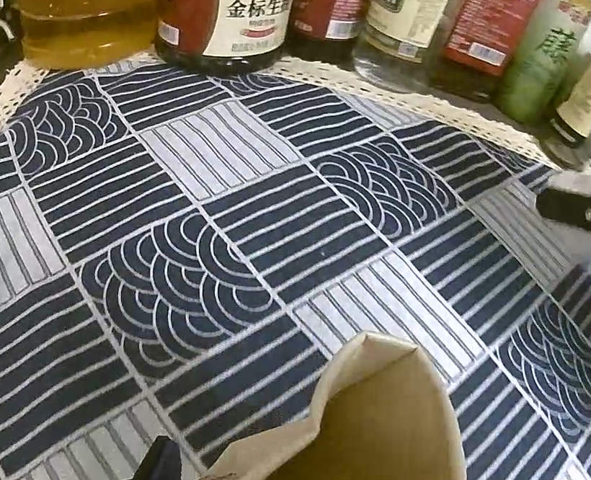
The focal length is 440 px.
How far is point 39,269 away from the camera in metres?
0.192

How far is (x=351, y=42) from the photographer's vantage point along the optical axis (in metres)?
0.346

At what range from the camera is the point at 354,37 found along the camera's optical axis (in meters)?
0.344

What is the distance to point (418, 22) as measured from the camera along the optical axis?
0.964ft

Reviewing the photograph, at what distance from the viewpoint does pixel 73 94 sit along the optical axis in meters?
0.277

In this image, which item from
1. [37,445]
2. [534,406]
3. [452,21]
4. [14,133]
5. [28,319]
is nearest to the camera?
[37,445]

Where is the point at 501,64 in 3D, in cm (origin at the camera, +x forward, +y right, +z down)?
(34.3, 17.6, -16.3)

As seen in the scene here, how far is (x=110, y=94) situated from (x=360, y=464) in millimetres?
281

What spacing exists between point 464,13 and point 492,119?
10.0 cm

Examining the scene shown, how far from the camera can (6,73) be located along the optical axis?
0.290 m

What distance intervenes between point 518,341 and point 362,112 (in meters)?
0.192

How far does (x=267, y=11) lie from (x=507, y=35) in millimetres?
195

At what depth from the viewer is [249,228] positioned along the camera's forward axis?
0.230 m

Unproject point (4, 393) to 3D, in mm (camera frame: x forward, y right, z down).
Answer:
(152, -125, 59)

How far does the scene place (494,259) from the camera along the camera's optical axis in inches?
9.98

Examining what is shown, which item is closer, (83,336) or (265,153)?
(83,336)

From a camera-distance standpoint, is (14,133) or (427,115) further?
(427,115)

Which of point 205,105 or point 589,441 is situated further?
point 205,105

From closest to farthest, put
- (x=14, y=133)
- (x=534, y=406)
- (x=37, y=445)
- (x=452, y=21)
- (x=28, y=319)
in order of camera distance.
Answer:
(x=37, y=445) < (x=28, y=319) < (x=534, y=406) < (x=14, y=133) < (x=452, y=21)

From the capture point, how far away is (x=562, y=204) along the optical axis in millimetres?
207

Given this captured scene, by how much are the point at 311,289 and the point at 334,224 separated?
45mm

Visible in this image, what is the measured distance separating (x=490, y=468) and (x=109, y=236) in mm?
216

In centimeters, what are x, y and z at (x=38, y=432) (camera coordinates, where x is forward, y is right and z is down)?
(14.6, -10.5, 7.2)
